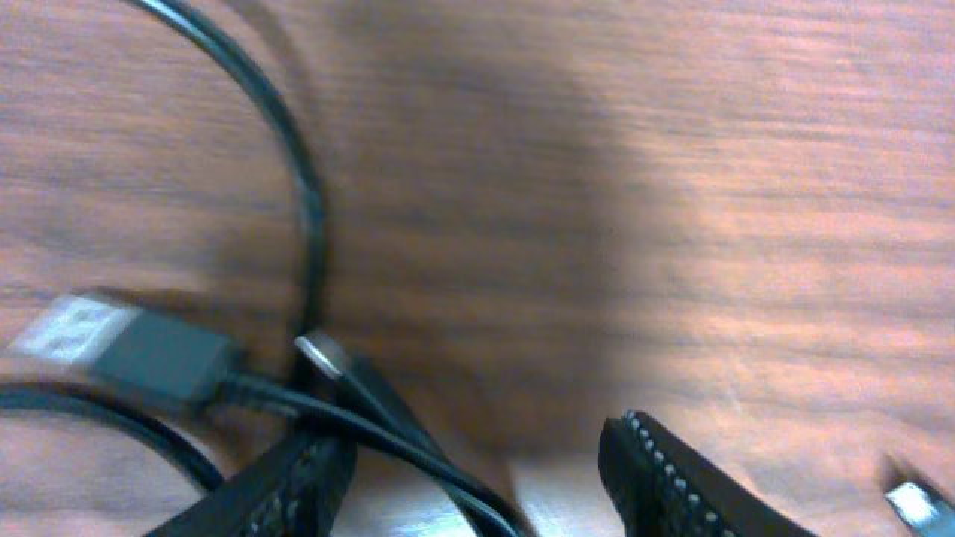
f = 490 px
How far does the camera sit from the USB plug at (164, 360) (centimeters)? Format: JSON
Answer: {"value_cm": 9.2}
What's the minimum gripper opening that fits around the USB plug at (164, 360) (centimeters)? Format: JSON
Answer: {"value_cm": 1.6}
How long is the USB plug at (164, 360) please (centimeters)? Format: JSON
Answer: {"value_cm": 3.5}
